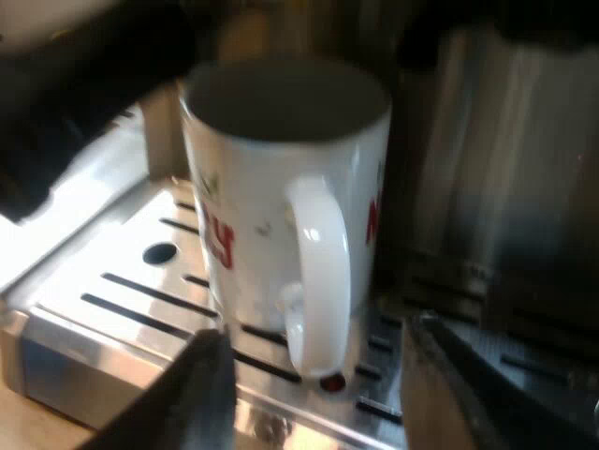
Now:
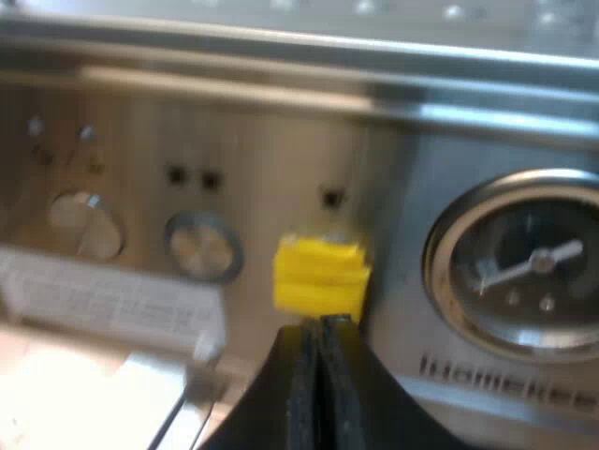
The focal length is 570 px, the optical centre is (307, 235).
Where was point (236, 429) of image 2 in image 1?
on the gripper
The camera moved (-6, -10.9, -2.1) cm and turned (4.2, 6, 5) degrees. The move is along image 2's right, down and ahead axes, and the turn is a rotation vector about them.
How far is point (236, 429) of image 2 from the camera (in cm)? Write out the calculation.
Same point in image 1: it moves with the camera, so can't triangulate
Depth ≈ 7.4 cm
